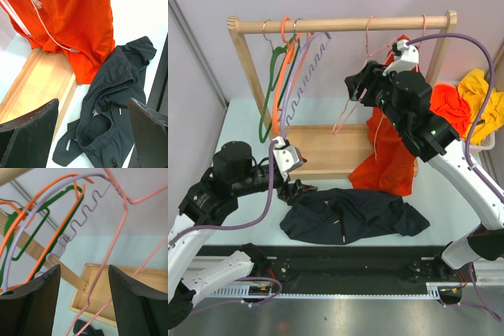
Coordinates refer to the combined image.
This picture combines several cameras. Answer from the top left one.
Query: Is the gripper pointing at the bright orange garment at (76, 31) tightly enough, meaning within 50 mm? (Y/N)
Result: N
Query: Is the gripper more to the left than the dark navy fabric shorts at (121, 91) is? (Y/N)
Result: Y
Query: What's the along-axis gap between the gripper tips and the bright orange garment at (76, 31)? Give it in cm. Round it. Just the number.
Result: 33
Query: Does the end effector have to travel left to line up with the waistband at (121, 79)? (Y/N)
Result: N
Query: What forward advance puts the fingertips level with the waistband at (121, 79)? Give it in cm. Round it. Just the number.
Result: 21
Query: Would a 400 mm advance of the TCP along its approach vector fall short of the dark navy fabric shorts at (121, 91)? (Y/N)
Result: N
